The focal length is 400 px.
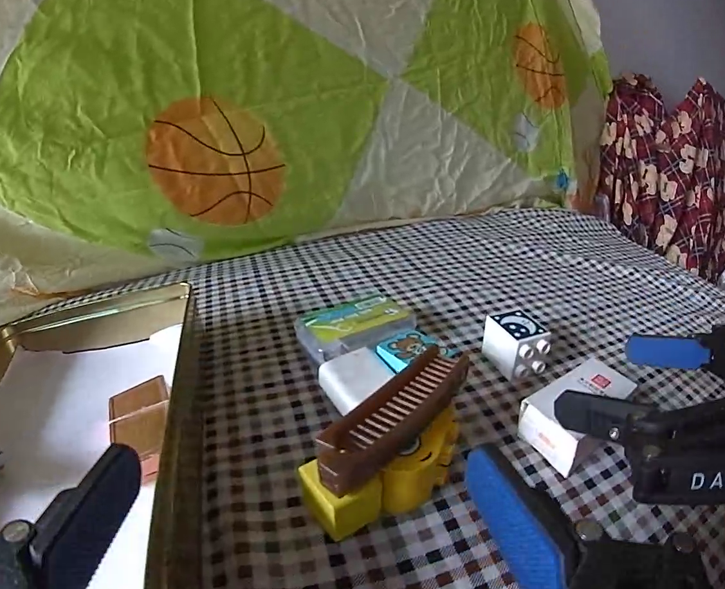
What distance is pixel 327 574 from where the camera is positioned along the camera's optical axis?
0.133 metres

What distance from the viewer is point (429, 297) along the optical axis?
0.361 metres

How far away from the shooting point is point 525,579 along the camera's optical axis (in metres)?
0.067

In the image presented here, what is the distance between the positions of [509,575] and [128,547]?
17.1 centimetres

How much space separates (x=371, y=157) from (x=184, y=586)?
0.478 meters

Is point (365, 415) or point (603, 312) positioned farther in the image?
point (603, 312)

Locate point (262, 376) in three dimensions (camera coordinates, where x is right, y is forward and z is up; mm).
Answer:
(-69, 260, -56)

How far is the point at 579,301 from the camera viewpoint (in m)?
0.348

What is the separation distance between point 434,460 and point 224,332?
223 mm

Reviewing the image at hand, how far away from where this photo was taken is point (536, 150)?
0.594m

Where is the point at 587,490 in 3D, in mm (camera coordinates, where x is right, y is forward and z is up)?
(122, 162, -96)

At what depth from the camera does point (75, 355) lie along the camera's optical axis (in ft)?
0.896

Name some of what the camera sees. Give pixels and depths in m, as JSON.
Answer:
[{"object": "yellow blocks", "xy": [378, 481], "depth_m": 0.149}, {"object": "brown comb", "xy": [391, 416], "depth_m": 0.164}, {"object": "gold tin tray", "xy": [179, 410], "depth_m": 0.167}, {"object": "white slab", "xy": [356, 384], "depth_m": 0.213}, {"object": "small cardboard box", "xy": [140, 416], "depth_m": 0.189}, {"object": "basketball-print sheet", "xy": [211, 89], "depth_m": 0.364}]

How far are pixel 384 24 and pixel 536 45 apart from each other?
0.966 ft

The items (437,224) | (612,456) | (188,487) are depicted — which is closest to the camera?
(188,487)

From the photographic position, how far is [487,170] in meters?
0.568

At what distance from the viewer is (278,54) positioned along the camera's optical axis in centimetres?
38.2

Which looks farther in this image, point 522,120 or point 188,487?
point 522,120
